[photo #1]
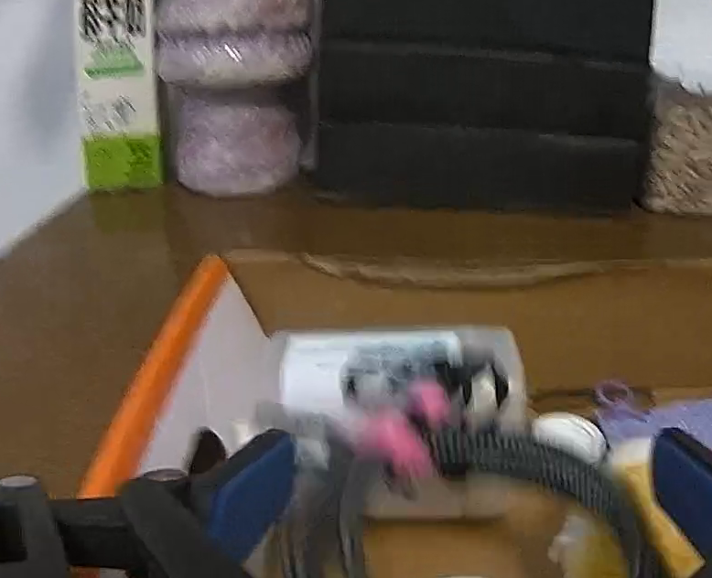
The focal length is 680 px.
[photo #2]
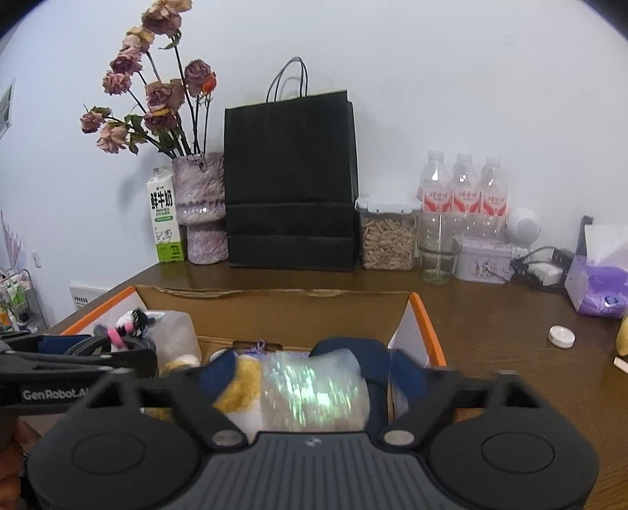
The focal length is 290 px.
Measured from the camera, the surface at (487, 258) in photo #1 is 45.3 centimeters away.
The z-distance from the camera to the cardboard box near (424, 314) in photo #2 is 22.6 centimeters.
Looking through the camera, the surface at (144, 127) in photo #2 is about 53.2 centimeters away.
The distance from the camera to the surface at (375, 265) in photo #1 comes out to 27.9 centimeters.
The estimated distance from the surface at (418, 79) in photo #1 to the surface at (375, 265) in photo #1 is 27.4 centimeters.
